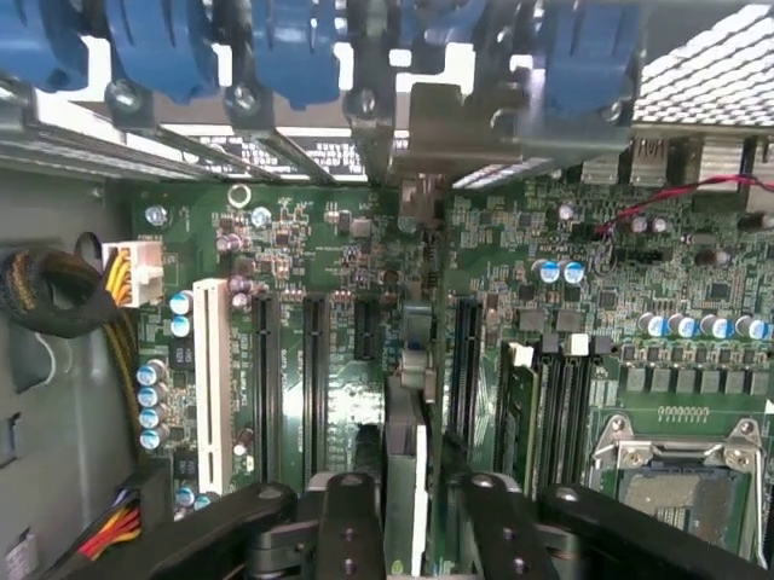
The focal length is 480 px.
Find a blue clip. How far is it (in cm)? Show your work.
Position in the image: (289, 47)
Edge pixels: (256, 55), (333, 52)
Apparent size = √((333 - 256)² + (55 - 52)²) = 77 px
Actual size ≈ 1.1 cm
Depth = focal length · actual size / apparent size = 480 · 1.1 / 77 = 6.9 cm
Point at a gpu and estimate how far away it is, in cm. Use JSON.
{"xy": [405, 465], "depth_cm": 13.2}
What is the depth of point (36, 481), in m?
0.151
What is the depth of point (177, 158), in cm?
12.9
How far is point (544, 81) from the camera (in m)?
0.070
